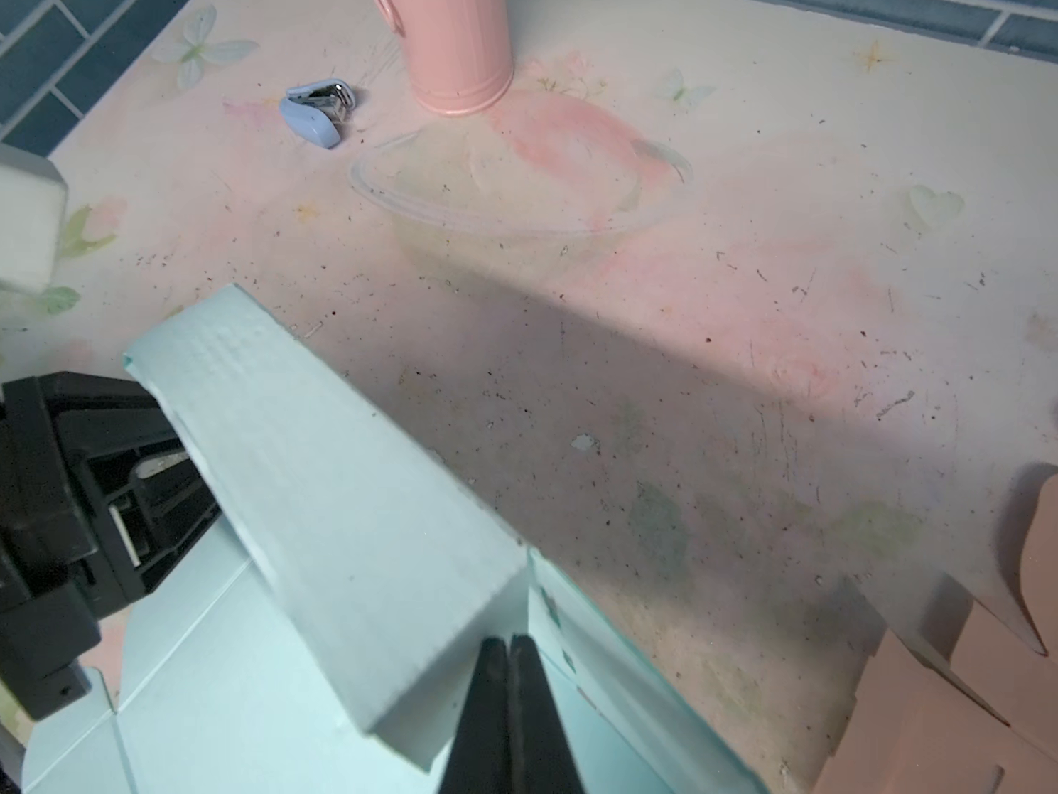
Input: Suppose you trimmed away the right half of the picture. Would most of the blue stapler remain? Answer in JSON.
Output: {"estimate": "yes"}
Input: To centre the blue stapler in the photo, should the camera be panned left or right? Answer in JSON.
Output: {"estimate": "left"}
